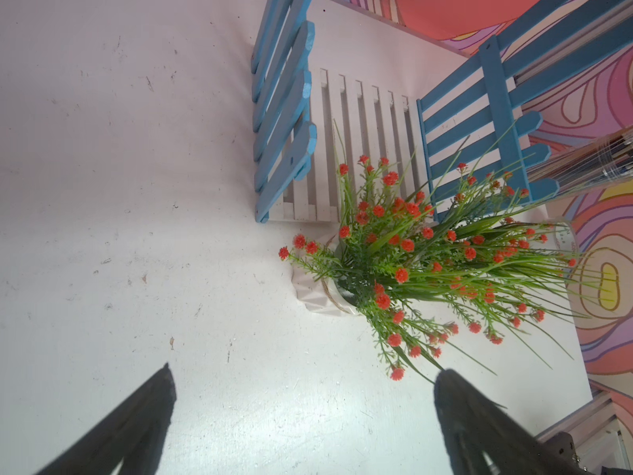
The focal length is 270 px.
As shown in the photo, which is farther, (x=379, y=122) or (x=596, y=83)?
(x=596, y=83)

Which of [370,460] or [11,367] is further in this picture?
[370,460]

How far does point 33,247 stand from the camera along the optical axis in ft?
0.69

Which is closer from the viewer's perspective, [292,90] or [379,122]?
[292,90]

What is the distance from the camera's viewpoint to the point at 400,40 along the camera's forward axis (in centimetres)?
50.2

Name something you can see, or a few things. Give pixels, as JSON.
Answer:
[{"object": "red-orange plant", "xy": [406, 263]}]

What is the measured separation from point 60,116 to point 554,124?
96.4 cm

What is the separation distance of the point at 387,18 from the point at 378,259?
1.682 feet

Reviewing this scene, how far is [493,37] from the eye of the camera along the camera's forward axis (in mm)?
365

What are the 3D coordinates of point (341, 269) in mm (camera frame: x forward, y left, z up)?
(237, -21, -26)

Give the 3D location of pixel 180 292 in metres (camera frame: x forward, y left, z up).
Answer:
(0.259, 0.136, -0.051)

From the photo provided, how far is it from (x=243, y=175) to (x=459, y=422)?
0.951 ft

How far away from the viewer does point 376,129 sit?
421 millimetres

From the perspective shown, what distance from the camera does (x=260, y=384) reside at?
0.919 feet

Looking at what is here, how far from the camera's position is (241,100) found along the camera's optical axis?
1.075ft

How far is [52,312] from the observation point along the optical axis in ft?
0.69

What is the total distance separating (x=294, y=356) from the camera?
11.95 inches

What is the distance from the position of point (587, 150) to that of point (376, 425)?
57.1 cm
